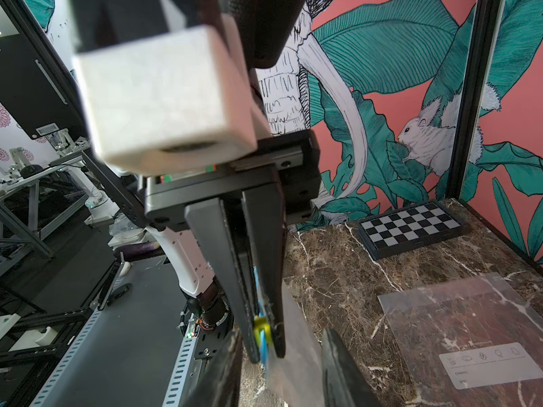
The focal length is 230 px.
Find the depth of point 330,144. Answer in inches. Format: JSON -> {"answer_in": 26.8}
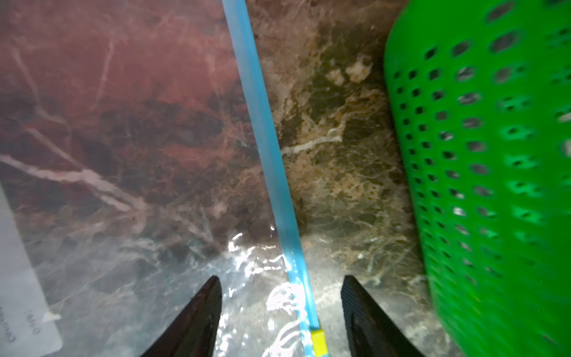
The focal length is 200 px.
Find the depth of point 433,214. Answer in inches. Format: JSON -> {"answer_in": 3.8}
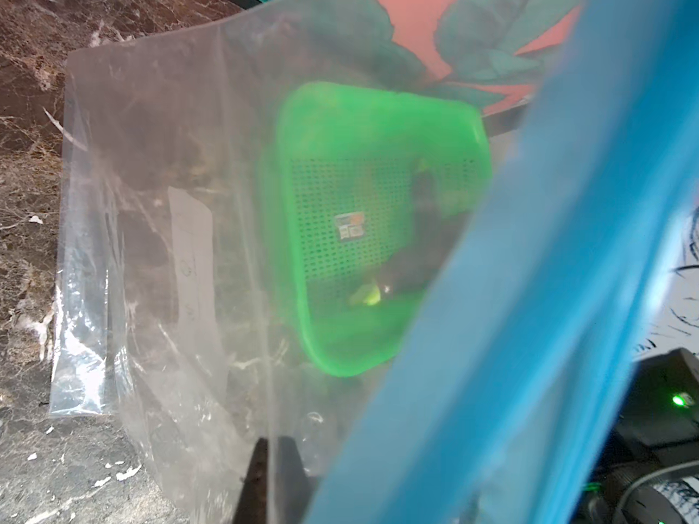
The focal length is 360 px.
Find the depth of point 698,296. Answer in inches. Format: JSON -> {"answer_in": 23.1}
